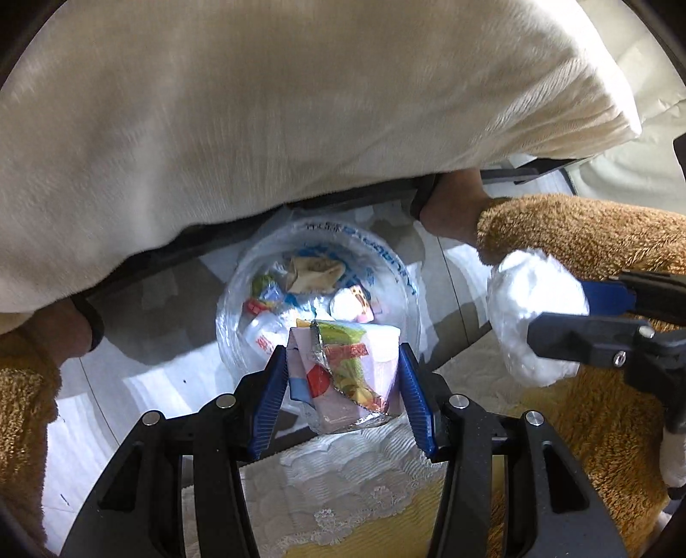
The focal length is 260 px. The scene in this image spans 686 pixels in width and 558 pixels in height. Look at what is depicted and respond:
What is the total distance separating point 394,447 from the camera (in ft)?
0.874

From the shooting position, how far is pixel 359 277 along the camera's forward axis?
426 millimetres

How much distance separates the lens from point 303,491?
0.228m

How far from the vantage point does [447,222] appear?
1.304 feet

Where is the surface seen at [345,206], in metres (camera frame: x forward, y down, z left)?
(0.442, -0.138, -0.001)

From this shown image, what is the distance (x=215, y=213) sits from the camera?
11.4 cm

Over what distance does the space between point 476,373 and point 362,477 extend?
0.221 metres

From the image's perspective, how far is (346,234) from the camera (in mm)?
335

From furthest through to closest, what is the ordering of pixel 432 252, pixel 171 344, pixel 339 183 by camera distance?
1. pixel 432 252
2. pixel 171 344
3. pixel 339 183

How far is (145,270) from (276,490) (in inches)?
15.11

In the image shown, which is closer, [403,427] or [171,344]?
[403,427]

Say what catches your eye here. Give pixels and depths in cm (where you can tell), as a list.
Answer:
- cream fleece garment (279, 107): 6.2 cm
- white plastic wad (535, 309): 8.2 cm
- crumpled colourful snack wrapper (343, 373): 10.0 cm
- lace-edged yellow cloth (343, 493)
- clear bag (396, 268)
- pale tiled floor (150, 326): 35.6 cm

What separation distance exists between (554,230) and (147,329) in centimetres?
58.3

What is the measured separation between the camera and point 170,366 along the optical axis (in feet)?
1.196

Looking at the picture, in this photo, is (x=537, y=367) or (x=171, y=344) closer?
(x=537, y=367)

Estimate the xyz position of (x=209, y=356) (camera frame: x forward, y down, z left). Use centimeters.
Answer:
(38.9, 11.6, 22.5)

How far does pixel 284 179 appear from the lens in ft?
0.365
